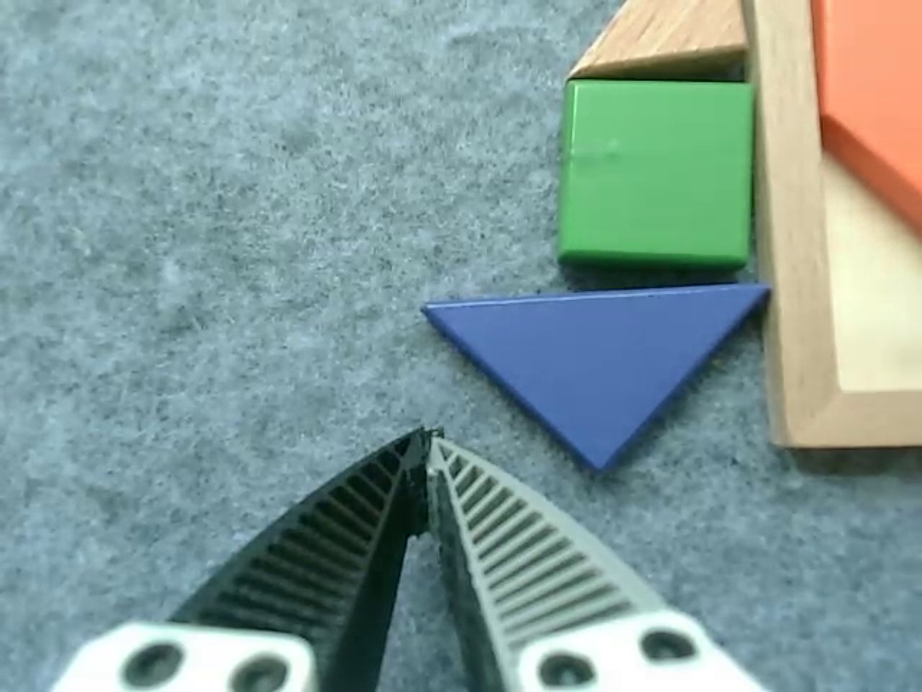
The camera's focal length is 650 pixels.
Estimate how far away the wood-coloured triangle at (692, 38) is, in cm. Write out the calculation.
Real size ≈ 2.6 cm
Edges: (598, 38), (745, 38)
Apparent size = 745 - 598 = 147 px
Distance = focal length · real size / apparent size = 650 · 2.6 / 147 = 11.5 cm
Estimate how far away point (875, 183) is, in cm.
11.9
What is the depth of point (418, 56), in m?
0.132
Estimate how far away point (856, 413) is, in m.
0.113
